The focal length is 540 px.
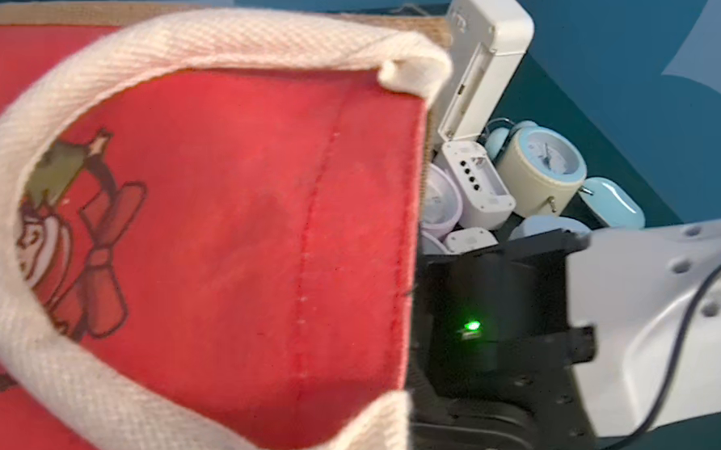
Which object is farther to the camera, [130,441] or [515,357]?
[515,357]

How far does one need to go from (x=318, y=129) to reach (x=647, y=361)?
132 mm

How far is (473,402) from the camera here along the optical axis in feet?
0.677

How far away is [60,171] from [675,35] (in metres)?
0.689

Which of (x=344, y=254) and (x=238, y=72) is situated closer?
(x=344, y=254)

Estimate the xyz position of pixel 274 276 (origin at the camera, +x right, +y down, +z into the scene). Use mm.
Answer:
(-21, 12, 128)

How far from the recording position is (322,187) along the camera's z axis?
140mm

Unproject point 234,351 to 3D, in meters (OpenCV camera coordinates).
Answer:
(-0.029, 0.028, 0.122)

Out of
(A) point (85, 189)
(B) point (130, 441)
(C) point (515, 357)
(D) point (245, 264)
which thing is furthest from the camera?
(C) point (515, 357)

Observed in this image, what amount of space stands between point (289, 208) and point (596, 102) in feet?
2.286

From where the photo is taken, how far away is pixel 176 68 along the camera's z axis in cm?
17.0

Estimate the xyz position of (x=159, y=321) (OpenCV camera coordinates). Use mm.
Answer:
(-49, 23, 130)

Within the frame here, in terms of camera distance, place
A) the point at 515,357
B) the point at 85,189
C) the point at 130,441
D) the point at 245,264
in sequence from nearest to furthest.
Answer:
1. the point at 130,441
2. the point at 245,264
3. the point at 85,189
4. the point at 515,357

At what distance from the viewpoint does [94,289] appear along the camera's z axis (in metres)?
0.138

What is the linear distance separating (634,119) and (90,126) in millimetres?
689

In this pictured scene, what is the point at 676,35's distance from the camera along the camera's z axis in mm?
653

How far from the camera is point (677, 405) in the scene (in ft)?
0.608

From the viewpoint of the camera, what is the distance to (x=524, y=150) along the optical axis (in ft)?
1.766

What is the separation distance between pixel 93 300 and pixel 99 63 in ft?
0.226

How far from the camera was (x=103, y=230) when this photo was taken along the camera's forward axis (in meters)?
0.147

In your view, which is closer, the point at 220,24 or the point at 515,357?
the point at 220,24

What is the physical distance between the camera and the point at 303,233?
13.3cm

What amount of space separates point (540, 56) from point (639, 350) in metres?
0.675
